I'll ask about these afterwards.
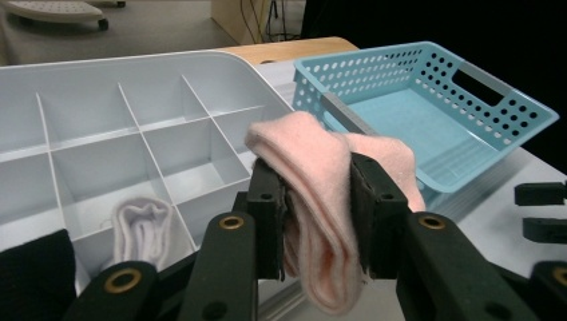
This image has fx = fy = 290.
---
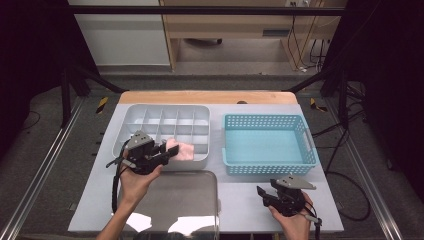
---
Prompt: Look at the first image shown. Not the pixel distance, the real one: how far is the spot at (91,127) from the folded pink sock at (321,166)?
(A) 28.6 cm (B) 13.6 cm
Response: A

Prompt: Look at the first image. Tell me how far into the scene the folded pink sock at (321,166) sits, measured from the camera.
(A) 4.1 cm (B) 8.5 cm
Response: B

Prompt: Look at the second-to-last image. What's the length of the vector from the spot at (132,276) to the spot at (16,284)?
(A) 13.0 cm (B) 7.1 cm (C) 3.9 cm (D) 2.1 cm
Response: A

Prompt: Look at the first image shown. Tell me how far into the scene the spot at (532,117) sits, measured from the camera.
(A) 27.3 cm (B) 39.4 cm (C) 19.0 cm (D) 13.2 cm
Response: B

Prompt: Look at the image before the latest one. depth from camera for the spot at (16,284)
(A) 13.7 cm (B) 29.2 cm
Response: A

